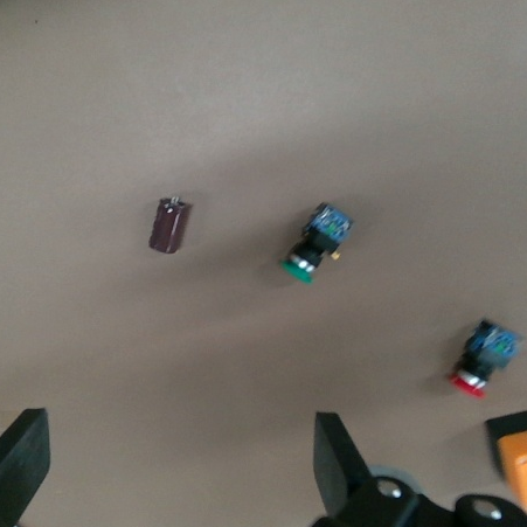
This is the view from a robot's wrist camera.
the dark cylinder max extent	2.2 in
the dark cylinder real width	1.3 in
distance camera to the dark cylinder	17.7 in
